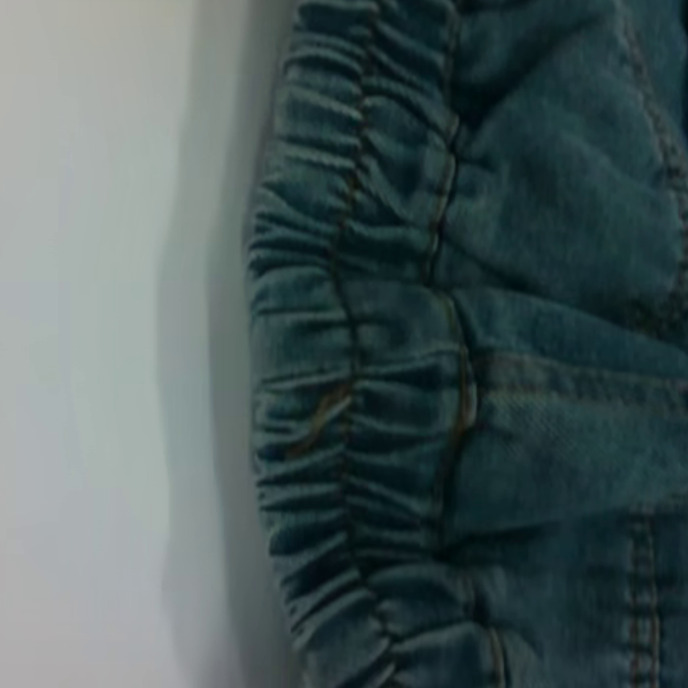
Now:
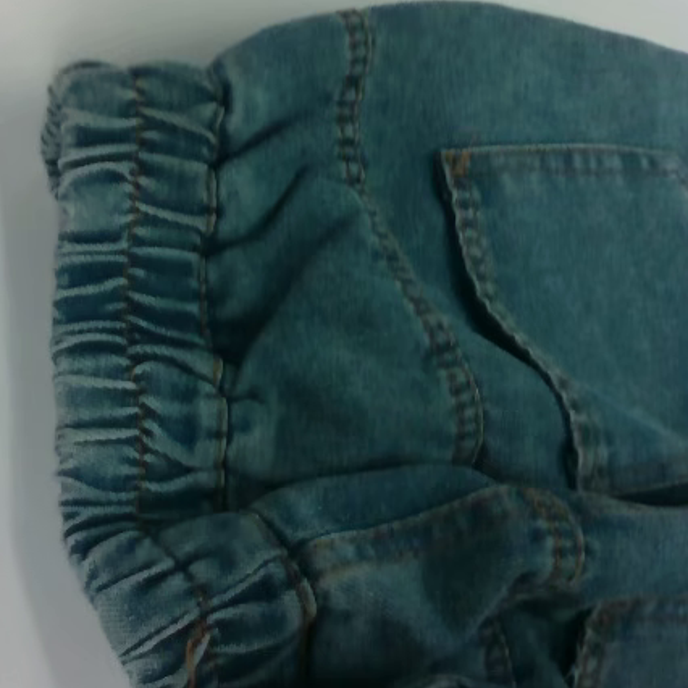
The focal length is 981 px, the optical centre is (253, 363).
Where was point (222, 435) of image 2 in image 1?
[443, 192]
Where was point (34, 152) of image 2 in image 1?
out of view
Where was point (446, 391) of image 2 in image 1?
[675, 212]
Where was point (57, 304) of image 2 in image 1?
[302, 9]
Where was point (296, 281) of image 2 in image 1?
[544, 58]
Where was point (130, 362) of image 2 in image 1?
[361, 92]
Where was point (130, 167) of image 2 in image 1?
out of view
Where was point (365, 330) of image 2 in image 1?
[606, 128]
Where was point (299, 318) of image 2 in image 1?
[543, 96]
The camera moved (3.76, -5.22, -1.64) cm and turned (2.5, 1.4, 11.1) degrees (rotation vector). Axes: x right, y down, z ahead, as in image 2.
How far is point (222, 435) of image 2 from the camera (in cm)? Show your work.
Same point in image 1: (443, 192)
Lens distortion: small
Corrected for the turn = (443, 192) rotated by (-2.5, -1.4, -11.1) degrees = (385, 206)
Parallax in y = 206 − 435 = -229 px
Pixels from centre = 206 − 363 = -157 px
Depth = (focal length × move down − pixels from centre × move ahead) ÷ parallax = (981 × (-5.22) − (-157) × (-1.64)) ÷ (-229) = (-5120.82 − 257.48) ÷ (-229) = -5378.3 ÷ (-229) = 23.5 cm
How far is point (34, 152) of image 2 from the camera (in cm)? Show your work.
Same point in image 1: out of view, so can't triangulate
Estimated depth ≈ 24.8 cm
